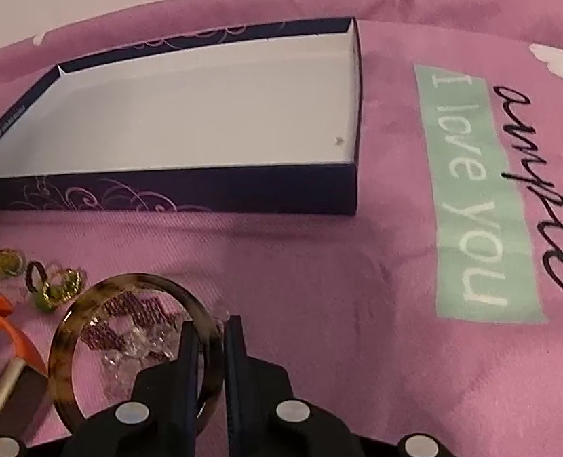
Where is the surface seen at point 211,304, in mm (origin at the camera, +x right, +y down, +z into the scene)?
(-30, 33, 178)

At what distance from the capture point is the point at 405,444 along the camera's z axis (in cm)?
7.1

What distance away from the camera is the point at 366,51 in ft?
1.002

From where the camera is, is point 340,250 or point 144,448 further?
point 340,250

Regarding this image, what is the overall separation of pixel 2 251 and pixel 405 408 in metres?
0.231

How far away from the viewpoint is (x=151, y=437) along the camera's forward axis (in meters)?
0.072

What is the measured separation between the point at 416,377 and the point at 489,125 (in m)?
0.166

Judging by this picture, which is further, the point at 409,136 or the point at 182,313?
the point at 409,136

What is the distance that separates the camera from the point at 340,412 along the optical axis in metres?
0.137

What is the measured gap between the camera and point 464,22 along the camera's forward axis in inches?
13.04

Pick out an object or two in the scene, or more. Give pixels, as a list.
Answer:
- tortoiseshell bangle (62,352)

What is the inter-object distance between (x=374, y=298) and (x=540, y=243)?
0.294 ft

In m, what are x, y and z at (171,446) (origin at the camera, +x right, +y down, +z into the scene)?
(-0.020, 0.042, 0.070)

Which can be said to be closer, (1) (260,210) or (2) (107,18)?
(1) (260,210)

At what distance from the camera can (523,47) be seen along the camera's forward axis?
0.288 meters

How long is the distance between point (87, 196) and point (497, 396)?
0.754ft

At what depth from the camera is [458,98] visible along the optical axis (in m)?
0.247

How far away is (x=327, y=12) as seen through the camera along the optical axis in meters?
0.360
